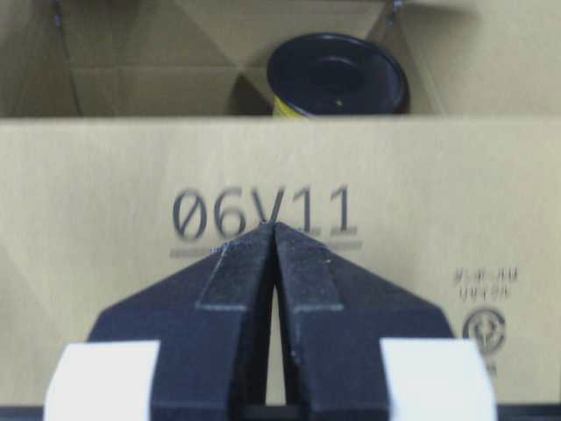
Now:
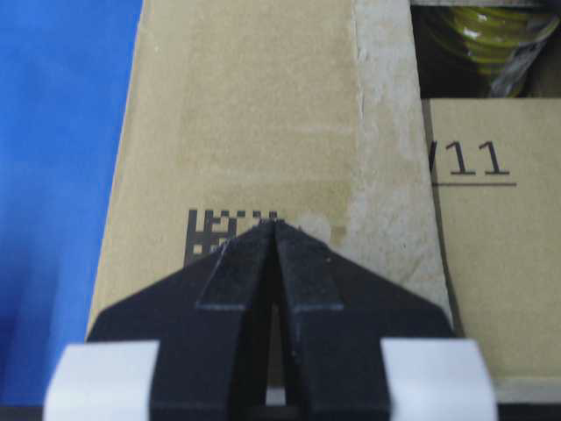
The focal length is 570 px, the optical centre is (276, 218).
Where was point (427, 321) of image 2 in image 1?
on the gripper
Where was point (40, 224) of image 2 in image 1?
out of view
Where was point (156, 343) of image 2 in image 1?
on the gripper
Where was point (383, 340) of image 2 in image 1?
on the gripper
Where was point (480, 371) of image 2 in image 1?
on the gripper
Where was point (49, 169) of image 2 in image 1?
out of view
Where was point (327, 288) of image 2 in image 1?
on the gripper
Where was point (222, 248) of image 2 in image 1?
on the gripper
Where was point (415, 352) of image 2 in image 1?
on the gripper
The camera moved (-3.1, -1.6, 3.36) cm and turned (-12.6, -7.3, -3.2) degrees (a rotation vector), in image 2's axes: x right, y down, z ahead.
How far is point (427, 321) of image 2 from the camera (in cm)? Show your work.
Same point in image 1: it moves with the camera, so can't triangulate
Depth by eye ≈ 8.9 cm
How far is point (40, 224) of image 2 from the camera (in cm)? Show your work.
Same point in image 1: out of view, so can't triangulate
Depth by eye ≈ 29.9 cm
